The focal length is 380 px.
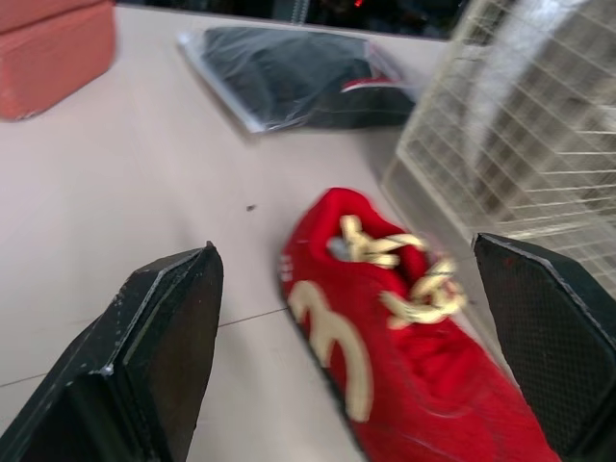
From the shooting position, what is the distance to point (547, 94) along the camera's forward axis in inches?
7.56

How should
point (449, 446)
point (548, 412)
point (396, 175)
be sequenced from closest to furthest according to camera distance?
point (548, 412)
point (449, 446)
point (396, 175)

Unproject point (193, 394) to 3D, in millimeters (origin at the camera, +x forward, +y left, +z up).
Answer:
(74, 23, -33)

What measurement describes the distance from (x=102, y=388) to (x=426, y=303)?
141 mm

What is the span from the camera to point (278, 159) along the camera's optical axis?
10.49 inches

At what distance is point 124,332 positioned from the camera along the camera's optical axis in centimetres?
6.0

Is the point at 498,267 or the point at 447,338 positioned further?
the point at 447,338

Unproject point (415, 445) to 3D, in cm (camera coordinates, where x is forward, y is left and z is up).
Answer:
(14.5, -4.1, -8.5)

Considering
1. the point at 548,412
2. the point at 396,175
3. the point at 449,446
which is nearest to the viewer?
the point at 548,412

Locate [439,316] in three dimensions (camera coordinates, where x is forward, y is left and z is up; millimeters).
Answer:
(162, -55, -38)

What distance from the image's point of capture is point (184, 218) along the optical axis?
0.211 meters

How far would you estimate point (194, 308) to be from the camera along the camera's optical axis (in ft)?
0.249

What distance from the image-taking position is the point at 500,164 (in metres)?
0.217

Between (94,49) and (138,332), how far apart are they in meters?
0.270

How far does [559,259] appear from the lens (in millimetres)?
74

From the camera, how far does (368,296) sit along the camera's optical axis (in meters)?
0.164

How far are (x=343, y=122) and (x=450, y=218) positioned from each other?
0.412 feet

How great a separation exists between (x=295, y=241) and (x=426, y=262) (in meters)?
0.068

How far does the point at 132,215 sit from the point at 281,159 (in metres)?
0.107

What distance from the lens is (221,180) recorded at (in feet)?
0.782

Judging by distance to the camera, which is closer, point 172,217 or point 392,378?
point 392,378

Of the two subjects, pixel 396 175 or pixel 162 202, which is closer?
pixel 162 202

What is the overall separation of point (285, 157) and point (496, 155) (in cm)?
13.6
